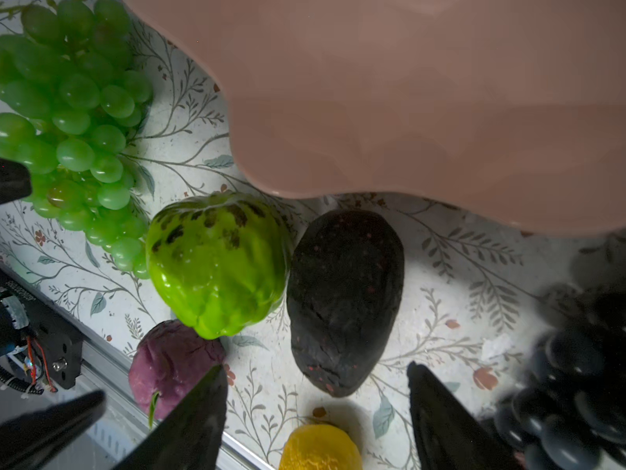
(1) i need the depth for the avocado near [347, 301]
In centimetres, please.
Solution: about 10.5 centimetres
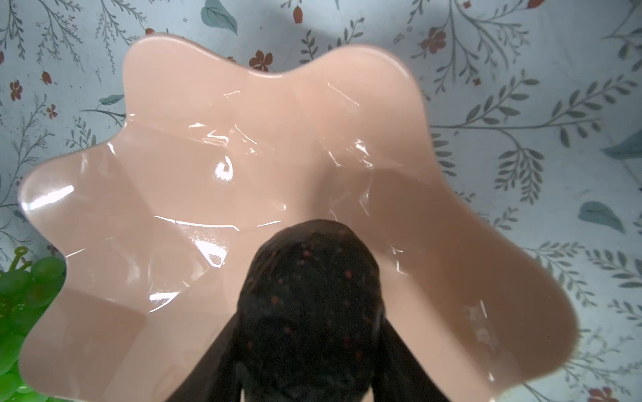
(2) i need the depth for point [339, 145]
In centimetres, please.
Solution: about 11.0 centimetres
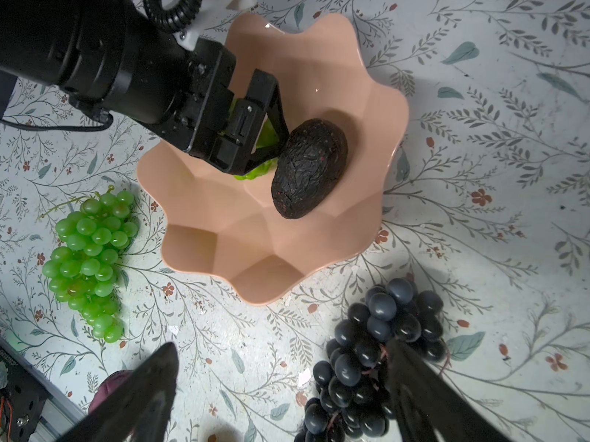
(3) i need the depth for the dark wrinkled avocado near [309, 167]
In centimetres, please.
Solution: about 21.2 centimetres
